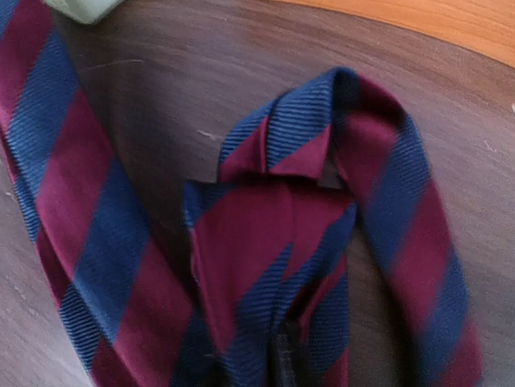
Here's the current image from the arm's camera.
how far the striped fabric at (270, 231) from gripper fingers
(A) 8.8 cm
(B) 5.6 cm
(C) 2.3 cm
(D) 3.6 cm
(D)
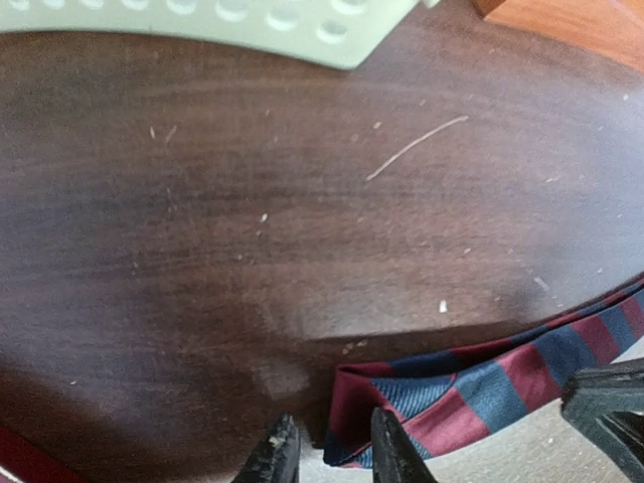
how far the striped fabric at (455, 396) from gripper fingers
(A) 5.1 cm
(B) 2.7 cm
(A)
